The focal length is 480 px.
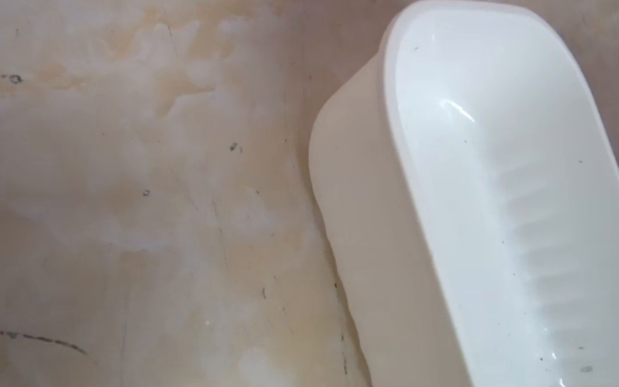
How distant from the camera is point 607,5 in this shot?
1.691 ft

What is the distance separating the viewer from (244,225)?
19.2 cm

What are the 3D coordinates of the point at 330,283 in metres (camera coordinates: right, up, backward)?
(0.009, -0.037, -0.208)

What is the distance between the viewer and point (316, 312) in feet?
0.655

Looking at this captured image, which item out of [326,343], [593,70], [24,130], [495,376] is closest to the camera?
[24,130]

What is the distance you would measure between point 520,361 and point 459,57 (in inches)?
6.34

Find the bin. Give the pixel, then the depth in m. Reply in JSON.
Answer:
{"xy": [502, 234], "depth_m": 0.286}

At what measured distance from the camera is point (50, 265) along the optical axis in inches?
5.83

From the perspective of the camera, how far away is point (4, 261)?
0.141 metres

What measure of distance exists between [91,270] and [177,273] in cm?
2.9

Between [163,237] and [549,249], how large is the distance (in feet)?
0.711

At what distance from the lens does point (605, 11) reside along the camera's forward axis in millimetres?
506

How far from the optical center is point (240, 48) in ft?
0.709

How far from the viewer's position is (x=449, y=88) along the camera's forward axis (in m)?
0.281

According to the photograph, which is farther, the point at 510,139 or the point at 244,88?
the point at 510,139

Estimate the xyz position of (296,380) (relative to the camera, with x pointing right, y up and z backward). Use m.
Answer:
(-0.005, -0.069, -0.186)

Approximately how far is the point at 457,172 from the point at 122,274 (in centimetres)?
19.5

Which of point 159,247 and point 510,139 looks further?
point 510,139
